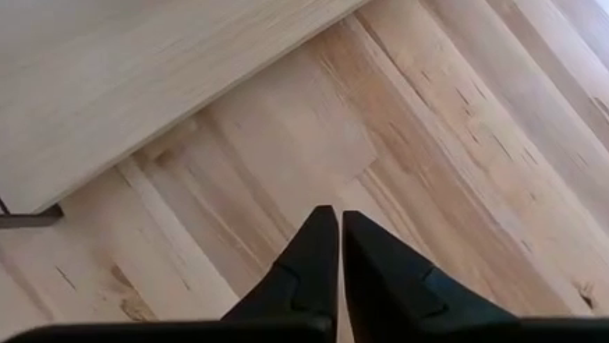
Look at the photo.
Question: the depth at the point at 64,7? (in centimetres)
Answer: 24.0 cm

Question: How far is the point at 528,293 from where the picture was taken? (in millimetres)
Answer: 305 mm

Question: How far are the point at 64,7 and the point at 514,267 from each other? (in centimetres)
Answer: 31.9 cm

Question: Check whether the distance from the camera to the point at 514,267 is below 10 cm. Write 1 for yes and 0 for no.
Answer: 0

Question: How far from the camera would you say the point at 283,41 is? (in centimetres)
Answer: 25.6 cm

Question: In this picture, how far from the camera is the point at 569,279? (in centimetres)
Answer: 31.0 cm

